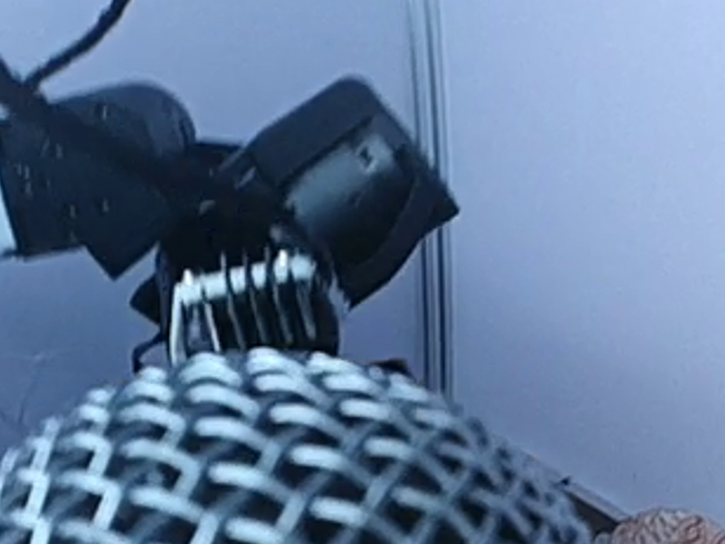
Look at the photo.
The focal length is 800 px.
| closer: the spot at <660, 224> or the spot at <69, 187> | spot at <69, 187> |
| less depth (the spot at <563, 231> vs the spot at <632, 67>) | spot at <632, 67> |
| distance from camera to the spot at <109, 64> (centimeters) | 70 |
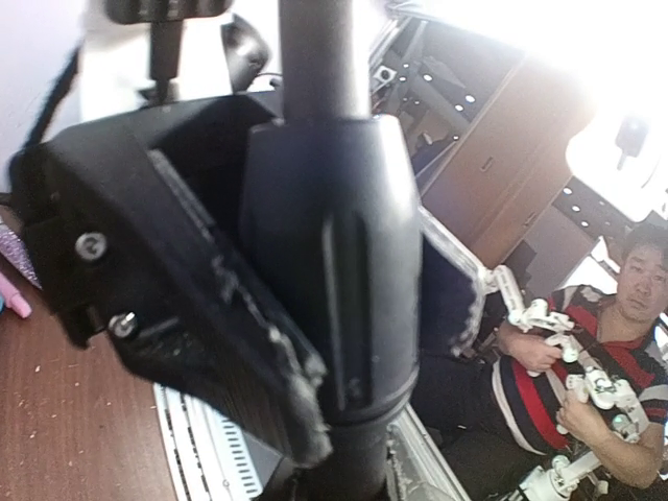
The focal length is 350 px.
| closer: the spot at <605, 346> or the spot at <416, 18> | spot at <416, 18> |
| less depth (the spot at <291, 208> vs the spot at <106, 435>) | spot at <291, 208> |
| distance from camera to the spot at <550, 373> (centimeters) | 78 |
